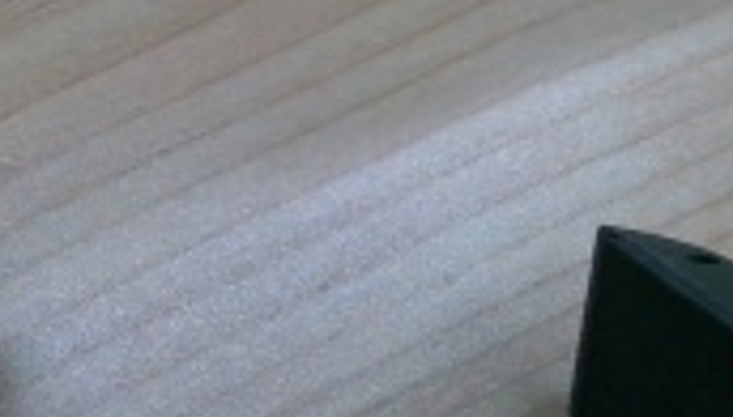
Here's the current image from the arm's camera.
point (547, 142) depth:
13.0 centimetres.
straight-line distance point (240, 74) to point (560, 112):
4.3 centimetres.
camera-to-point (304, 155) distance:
12.2 centimetres.
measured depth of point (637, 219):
12.6 centimetres.
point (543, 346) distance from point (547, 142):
3.0 centimetres.
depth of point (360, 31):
13.5 centimetres.
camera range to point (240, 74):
12.8 centimetres.
